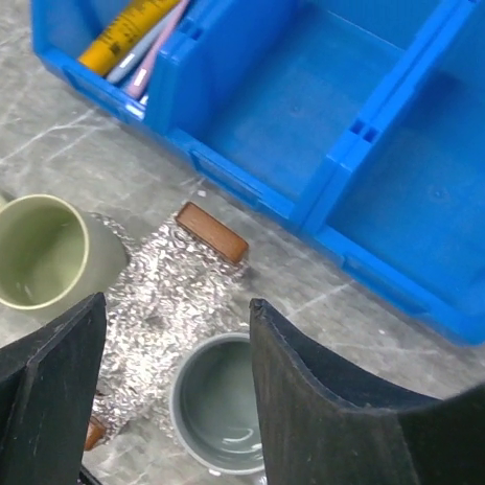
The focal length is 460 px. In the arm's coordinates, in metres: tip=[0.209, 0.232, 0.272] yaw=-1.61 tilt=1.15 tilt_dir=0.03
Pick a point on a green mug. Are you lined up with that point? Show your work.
Green mug: pixel (52, 258)
Where the gripper would land if lowered vertically: (223, 342)
Error right in the image ≈ -0.166 m
Error up in the image ≈ 0.085 m
Image right, in the arm's axes = (cos(yaw), sin(yaw)) = (cos(-1.61), sin(-1.61)) = (-0.039, -0.999)
Image up, in the arm's axes = (-sin(yaw), cos(yaw)) = (0.999, -0.039)
Move = error right * image right + error up * image up = -0.166 * (-0.039, -0.999) + 0.085 * (0.999, -0.039) = (0.091, 0.163) m
Target = tip + move = (0.209, 0.232) + (0.091, 0.163) = (0.300, 0.395) m
Distance to move = sqrt(0.091^2 + 0.163^2) = 0.187 m
Lined up (within 0.02 m)? 0.187 >= 0.02, so no
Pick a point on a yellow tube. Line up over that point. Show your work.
Yellow tube: pixel (117, 49)
Where the gripper would land if lowered vertically: (223, 342)
Error right in the image ≈ -0.106 m
Error up in the image ≈ 0.294 m
Image right, in the arm's axes = (cos(yaw), sin(yaw)) = (cos(-1.61), sin(-1.61)) = (-0.039, -0.999)
Image up, in the arm's axes = (-sin(yaw), cos(yaw)) = (0.999, -0.039)
Move = error right * image right + error up * image up = -0.106 * (-0.039, -0.999) + 0.294 * (0.999, -0.039) = (0.298, 0.094) m
Target = tip + move = (0.209, 0.232) + (0.298, 0.094) = (0.507, 0.326) m
Distance to move = sqrt(0.298^2 + 0.094^2) = 0.312 m
Lined up to begin with (within 0.02 m)? 0.312 >= 0.02, so no
